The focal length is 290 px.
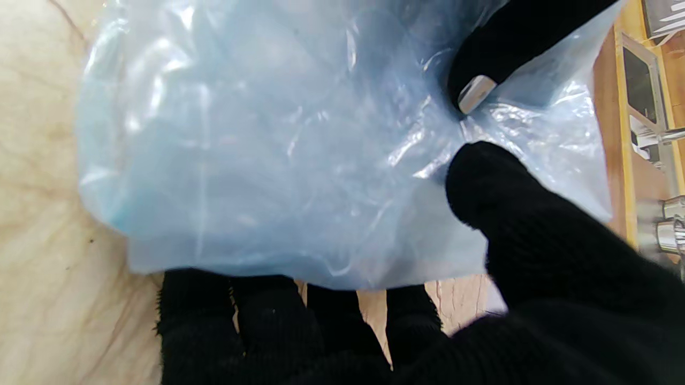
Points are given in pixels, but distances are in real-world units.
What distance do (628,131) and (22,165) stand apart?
63.8 centimetres

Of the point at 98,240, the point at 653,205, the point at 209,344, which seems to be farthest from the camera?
the point at 653,205

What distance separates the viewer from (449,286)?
312mm

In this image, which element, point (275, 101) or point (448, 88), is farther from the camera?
point (448, 88)

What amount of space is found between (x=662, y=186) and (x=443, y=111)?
0.448 meters

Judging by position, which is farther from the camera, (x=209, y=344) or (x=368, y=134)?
(x=368, y=134)

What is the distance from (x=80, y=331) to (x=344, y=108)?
11.6cm

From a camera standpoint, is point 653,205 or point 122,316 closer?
point 122,316

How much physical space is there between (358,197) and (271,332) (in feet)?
0.163

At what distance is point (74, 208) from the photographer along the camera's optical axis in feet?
0.307

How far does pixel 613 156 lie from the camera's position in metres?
0.430

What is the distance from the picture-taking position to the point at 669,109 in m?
0.412

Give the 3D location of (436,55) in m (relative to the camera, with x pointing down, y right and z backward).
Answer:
(-0.054, 0.038, -0.116)

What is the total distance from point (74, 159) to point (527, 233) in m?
0.130

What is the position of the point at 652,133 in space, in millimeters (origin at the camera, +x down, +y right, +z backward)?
(-84, 444, -409)

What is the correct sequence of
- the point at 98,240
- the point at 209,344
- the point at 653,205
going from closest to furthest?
the point at 209,344
the point at 98,240
the point at 653,205

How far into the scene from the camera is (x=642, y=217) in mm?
364

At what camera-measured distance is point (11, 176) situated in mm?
83

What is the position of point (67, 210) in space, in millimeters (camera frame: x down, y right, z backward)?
(6, -88, -92)

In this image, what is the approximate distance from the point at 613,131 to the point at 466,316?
1.256 ft

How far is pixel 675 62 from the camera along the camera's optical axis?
0.441 m

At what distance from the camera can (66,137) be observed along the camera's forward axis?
9.2 centimetres

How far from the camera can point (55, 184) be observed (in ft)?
0.296
